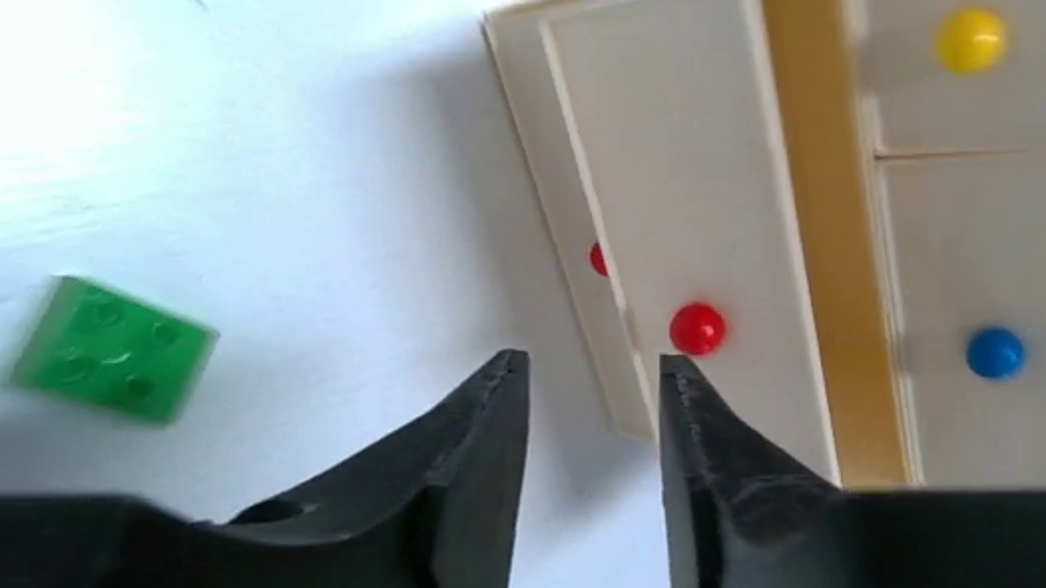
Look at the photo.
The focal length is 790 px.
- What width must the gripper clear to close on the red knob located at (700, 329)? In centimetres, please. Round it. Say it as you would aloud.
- Two centimetres.
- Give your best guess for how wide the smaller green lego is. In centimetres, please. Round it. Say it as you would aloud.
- Three centimetres.
